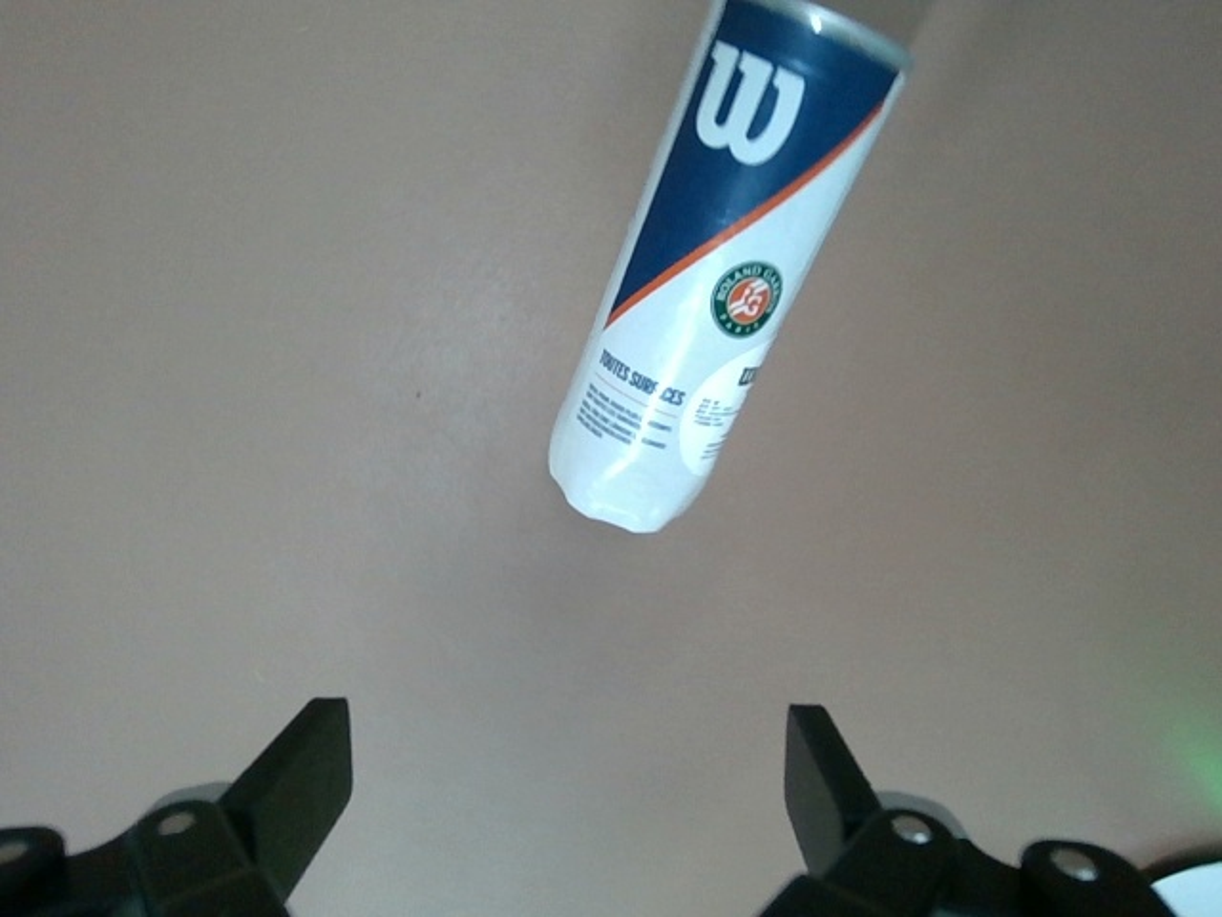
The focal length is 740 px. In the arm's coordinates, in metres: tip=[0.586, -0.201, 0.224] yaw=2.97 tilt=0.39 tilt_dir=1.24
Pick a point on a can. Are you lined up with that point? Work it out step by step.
Can: pixel (716, 289)
Spot straight below the gripper: (616, 438)
Gap right in the image ≈ 0.038 m
Gap up in the image ≈ 0.062 m
Image right, in the arm's axes = (cos(yaw), sin(yaw)) = (cos(2.97), sin(2.97)) = (-0.985, 0.171)
Image up, in the arm's axes = (-sin(yaw), cos(yaw)) = (-0.171, -0.985)
Move = gap right * image right + gap up * image up = 0.038 * (-0.985, 0.171) + 0.062 * (-0.171, -0.985) = (-0.048, -0.055) m
Goal = tip + move = (0.586, -0.201) + (-0.048, -0.055) = (0.538, -0.256) m
Length of the move = sqrt((-0.048)^2 + (-0.055)^2) = 0.073 m
Lined up (within 0.02 m)? 0.073 >= 0.02, so no
